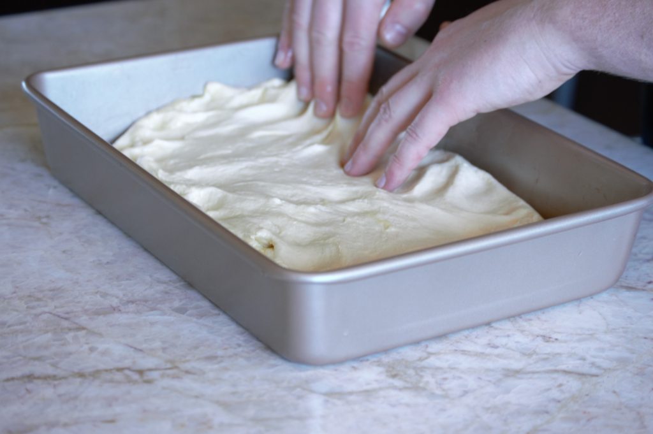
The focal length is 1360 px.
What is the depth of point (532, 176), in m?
0.864
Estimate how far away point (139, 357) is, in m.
0.722
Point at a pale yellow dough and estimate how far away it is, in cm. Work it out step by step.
Position in the image: (307, 180)
Endpoints: (125, 134), (539, 219)
Span in pixels = sqrt((539 - 125)^2 + (219 - 134)^2) = 423 px
Real span ≈ 27.0 cm
Distance = focal length * real span / span in pixels = 1360 * 27.0 / 423 = 86.8 cm
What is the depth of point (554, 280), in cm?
75.2
